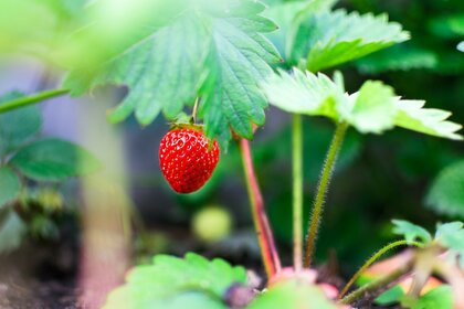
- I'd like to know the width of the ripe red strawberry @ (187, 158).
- 2.2 cm
